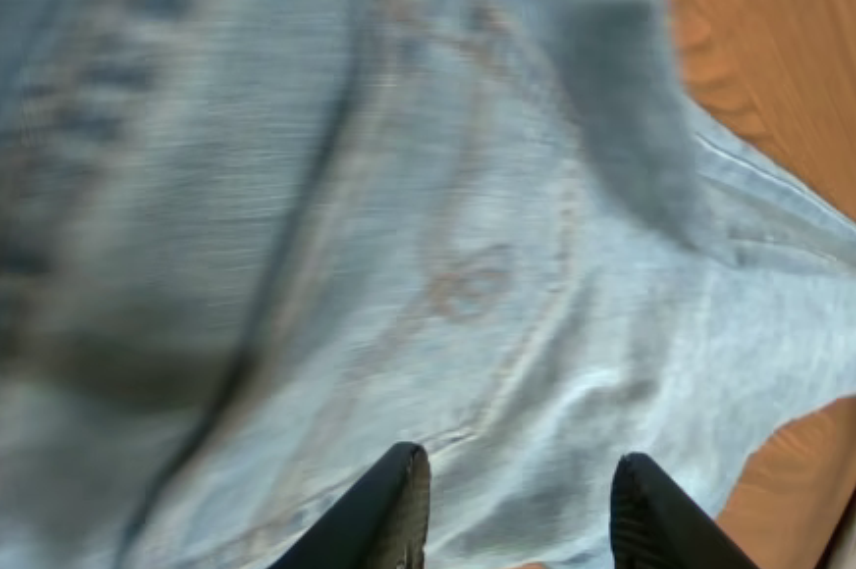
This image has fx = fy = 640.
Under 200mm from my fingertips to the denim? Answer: yes
